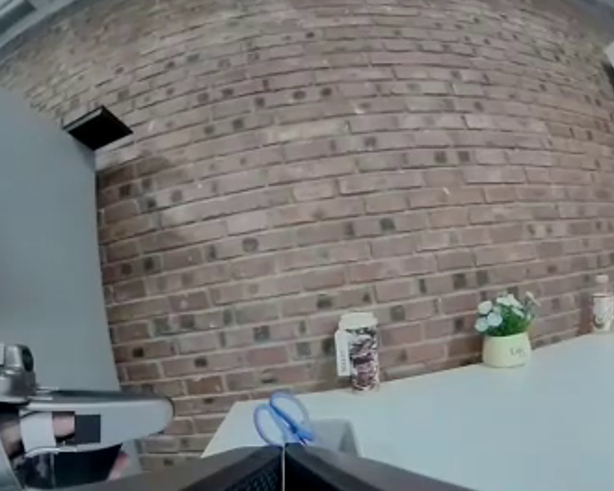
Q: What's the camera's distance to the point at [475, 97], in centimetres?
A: 80.7 centimetres
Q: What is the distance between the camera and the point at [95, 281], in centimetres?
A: 60.1 centimetres
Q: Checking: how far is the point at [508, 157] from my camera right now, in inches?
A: 30.7 inches
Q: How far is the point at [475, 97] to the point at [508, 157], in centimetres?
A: 21.1 centimetres
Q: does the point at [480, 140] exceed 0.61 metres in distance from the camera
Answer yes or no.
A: yes
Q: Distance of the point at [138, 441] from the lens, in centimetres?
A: 61.5 centimetres
